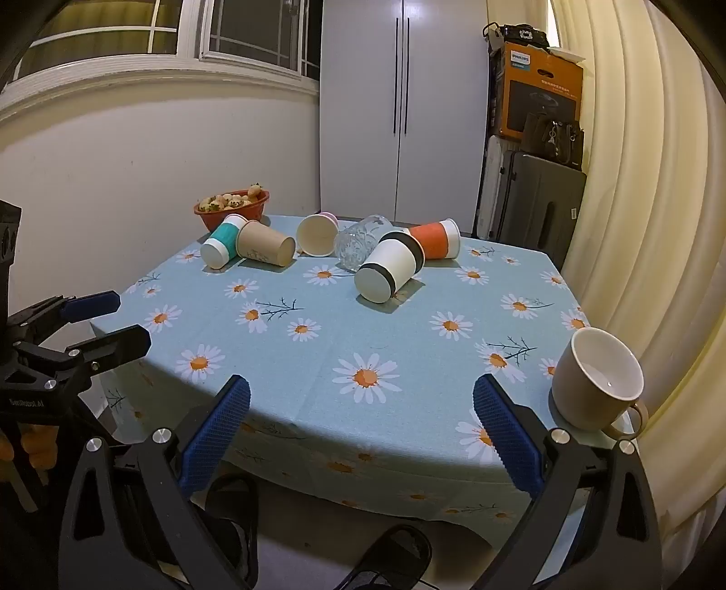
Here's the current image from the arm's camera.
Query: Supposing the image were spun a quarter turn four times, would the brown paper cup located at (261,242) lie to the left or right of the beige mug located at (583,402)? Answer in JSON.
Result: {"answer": "left"}
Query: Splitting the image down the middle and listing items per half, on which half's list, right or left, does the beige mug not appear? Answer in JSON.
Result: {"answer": "left"}
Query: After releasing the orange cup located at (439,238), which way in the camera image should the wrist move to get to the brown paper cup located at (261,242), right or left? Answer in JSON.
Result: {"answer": "left"}
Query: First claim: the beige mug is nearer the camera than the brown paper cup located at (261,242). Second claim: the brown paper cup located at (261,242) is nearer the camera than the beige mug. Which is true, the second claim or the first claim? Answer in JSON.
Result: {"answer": "the first claim"}
